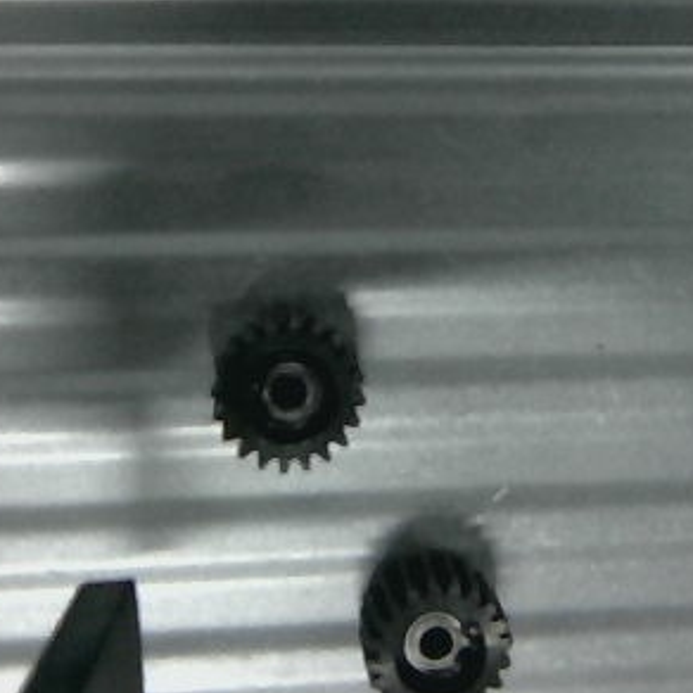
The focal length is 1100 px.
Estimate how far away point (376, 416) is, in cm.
16.6
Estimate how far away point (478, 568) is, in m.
0.17
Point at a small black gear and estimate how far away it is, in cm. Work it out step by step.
Location: (437, 637)
Edges: (361, 636), (511, 636)
Size in the image = 511 − 361 = 150 px
Actual size ≈ 2.2 cm
Distance from the camera = focal length × actual size ÷ size in the image = 1100 × 2.2 ÷ 150 = 16.1 cm
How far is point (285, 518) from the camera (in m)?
0.17
